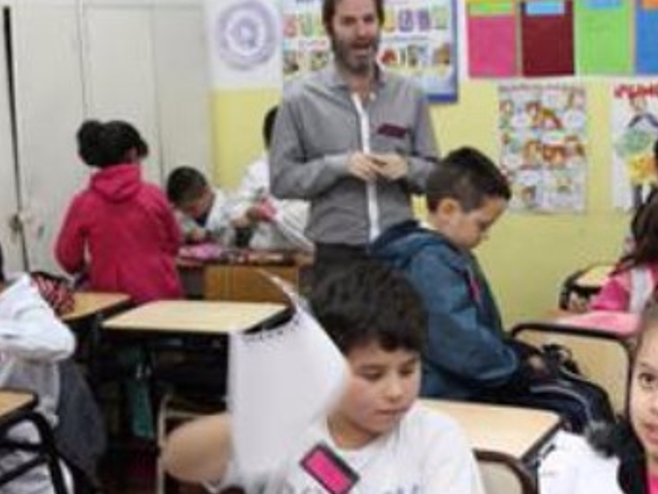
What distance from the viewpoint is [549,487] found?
169cm

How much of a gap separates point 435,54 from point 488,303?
92.0 inches

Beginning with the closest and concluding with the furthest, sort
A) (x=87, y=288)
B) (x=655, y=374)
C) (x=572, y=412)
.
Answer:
1. (x=655, y=374)
2. (x=572, y=412)
3. (x=87, y=288)

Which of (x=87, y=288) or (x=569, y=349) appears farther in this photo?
(x=87, y=288)

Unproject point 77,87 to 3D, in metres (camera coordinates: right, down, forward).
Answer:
(-1.05, -0.67, 5.09)

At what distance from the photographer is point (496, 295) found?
17.7ft

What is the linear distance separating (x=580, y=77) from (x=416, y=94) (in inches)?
59.3

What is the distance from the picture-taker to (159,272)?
4.63m

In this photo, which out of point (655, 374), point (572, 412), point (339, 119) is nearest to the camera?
point (655, 374)

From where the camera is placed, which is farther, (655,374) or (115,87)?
(115,87)

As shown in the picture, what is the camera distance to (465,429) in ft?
8.16

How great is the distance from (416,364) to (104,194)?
2.87 m

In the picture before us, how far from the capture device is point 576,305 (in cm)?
418

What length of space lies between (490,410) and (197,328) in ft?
4.64

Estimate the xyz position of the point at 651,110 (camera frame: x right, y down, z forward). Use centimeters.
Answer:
(135, -57, 490)

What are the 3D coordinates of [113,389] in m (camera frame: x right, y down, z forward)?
(-0.89, 0.59, 4.99)

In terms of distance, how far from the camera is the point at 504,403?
3079 millimetres

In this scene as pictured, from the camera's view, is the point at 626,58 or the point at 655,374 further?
the point at 626,58

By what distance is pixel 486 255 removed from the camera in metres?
5.40

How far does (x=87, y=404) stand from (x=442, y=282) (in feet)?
3.70

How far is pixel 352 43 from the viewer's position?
3.54 metres

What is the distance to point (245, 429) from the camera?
151 centimetres

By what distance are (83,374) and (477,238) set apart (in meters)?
1.35
